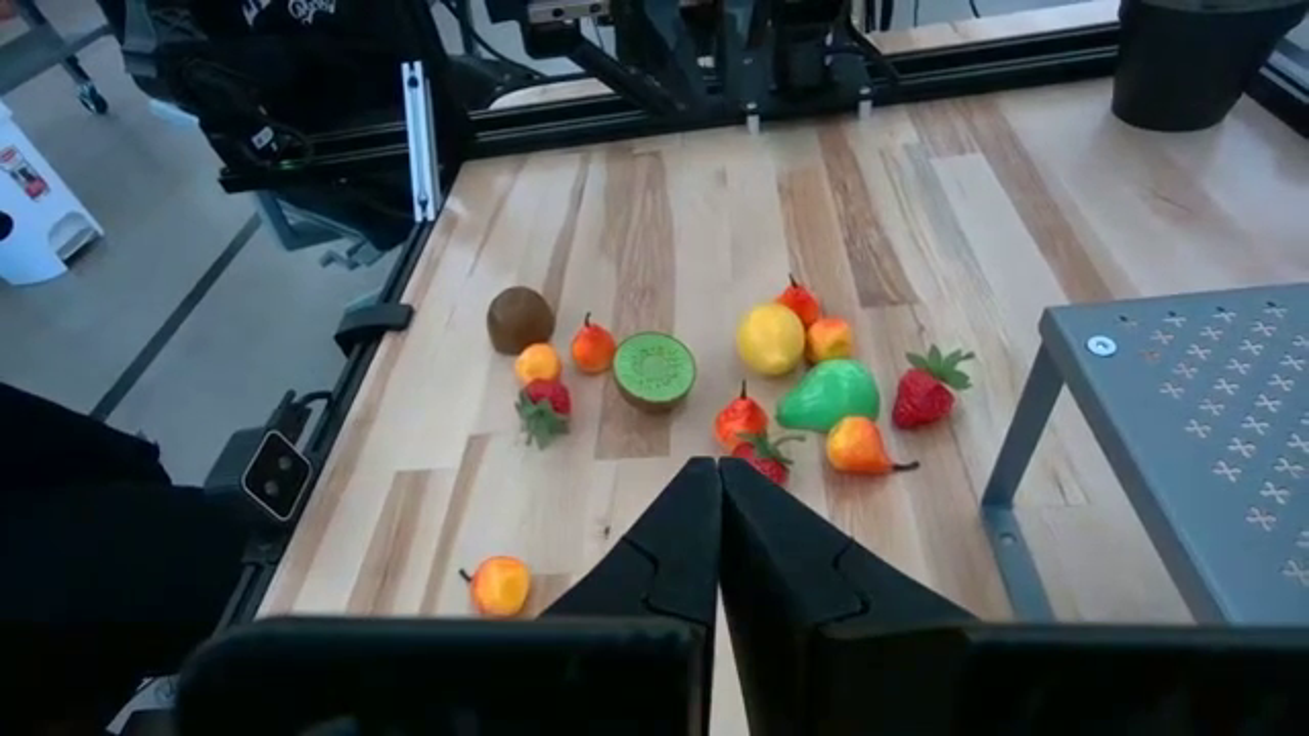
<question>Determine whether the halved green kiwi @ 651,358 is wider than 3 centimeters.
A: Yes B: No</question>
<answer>A: Yes</answer>
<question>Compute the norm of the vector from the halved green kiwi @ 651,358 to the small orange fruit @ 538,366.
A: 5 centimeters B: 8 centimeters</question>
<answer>B: 8 centimeters</answer>
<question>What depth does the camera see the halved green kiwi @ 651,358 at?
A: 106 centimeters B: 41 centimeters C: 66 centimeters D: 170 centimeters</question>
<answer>B: 41 centimeters</answer>
